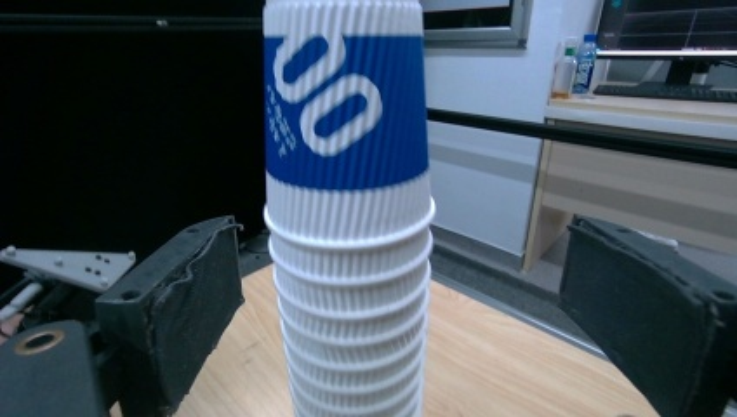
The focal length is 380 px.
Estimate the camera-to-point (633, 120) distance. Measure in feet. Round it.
4
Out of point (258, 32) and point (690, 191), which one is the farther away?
point (258, 32)
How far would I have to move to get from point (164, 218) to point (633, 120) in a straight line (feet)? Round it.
5
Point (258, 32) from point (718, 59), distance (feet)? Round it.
6
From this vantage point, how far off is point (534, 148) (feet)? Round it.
5
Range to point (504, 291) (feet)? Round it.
5
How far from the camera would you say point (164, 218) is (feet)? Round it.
5
